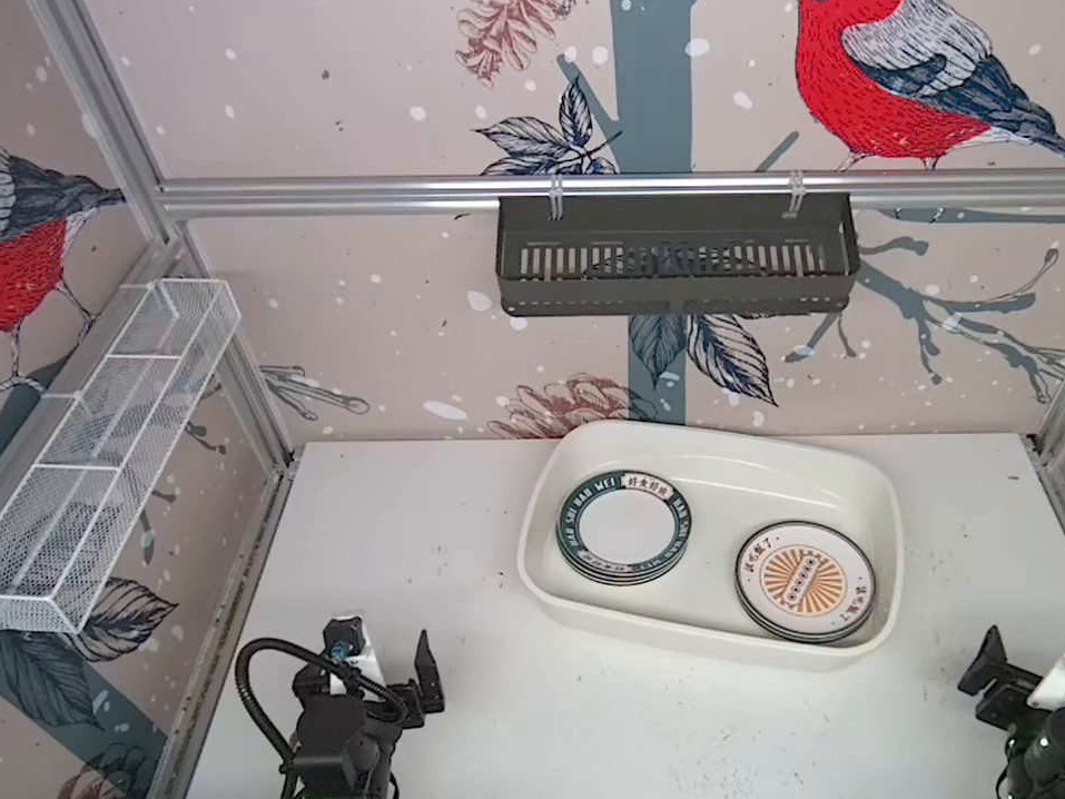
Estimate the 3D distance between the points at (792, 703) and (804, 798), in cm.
11.4
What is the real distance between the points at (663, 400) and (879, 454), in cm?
33.7
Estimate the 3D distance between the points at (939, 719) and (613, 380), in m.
0.638
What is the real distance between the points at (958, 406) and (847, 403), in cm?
16.7
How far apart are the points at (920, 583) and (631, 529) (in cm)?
39.4
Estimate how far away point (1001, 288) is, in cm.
107.3
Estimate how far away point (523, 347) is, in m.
1.141
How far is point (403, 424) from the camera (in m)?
1.255
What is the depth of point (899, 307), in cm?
110.3
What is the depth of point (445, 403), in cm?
122.1
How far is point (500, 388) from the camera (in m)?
1.204
